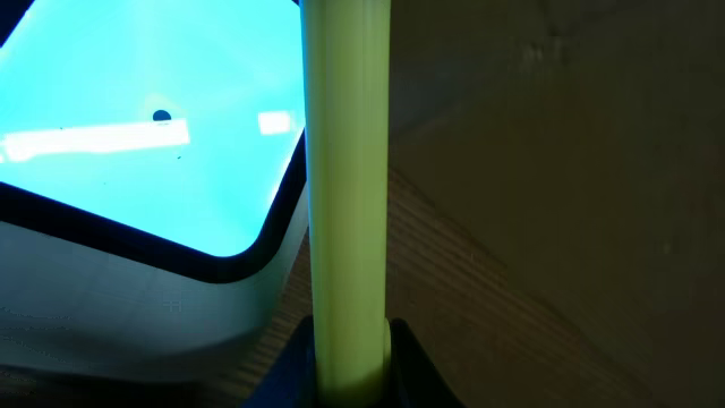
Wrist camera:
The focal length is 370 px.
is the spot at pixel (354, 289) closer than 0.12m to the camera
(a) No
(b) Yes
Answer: b
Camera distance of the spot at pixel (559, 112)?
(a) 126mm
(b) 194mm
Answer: b
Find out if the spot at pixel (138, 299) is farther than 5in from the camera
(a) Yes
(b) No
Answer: b
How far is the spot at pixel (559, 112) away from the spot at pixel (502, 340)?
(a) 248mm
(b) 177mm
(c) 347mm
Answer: b
